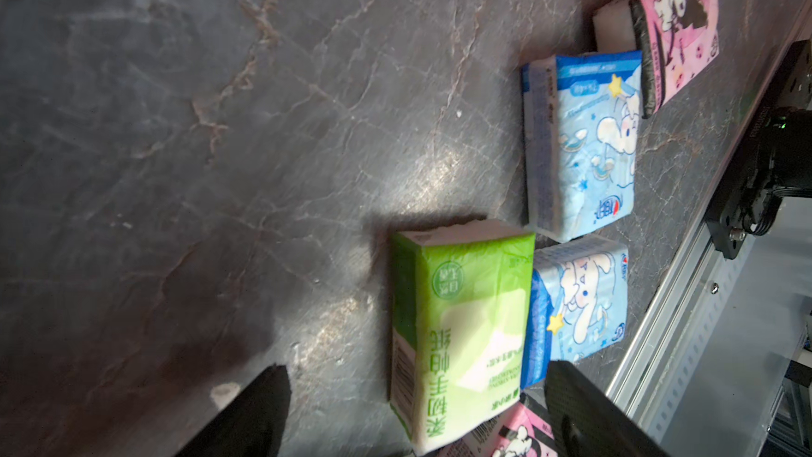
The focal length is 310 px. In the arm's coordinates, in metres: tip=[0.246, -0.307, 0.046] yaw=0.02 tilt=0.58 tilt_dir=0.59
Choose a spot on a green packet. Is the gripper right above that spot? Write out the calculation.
Green packet: pixel (462, 336)
Spot straight below the gripper: (375, 321)
Offset right in the image ≈ 0.023 m
Offset up in the image ≈ 0.003 m
Image right, in the arm's axes = (cos(yaw), sin(yaw)) = (cos(0.02), sin(0.02)) = (1.000, 0.020)
Image up, in the arm's axes = (-sin(yaw), cos(yaw)) = (-0.020, 1.000)
Move = offset right · image right + offset up · image up = 0.023 · (1.000, 0.020) + 0.003 · (-0.020, 1.000) = (0.023, 0.003) m
Target = tip + move = (0.246, -0.307) + (0.023, 0.003) = (0.269, -0.304) m
Length of the move = √(0.023² + 0.003²) = 0.023 m
Lined up (within 0.02 m)? 0.023 ≥ 0.02, so no
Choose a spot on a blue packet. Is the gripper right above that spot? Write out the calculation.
Blue packet: pixel (577, 306)
Spot straight below the gripper: (375, 321)
Offset right in the image ≈ 0.089 m
Offset up in the image ≈ -0.003 m
Image right, in the arm's axes = (cos(yaw), sin(yaw)) = (cos(0.02), sin(0.02)) = (1.000, 0.020)
Image up, in the arm's axes = (-sin(yaw), cos(yaw)) = (-0.020, 1.000)
Move = offset right · image right + offset up · image up = 0.089 · (1.000, 0.020) + (-0.003) · (-0.020, 1.000) = (0.089, -0.001) m
Target = tip + move = (0.246, -0.307) + (0.089, -0.001) = (0.335, -0.308) m
Length of the move = √(0.089² + (-0.001)²) = 0.089 m
Lined up (within 0.02 m)? 0.089 ≥ 0.02, so no
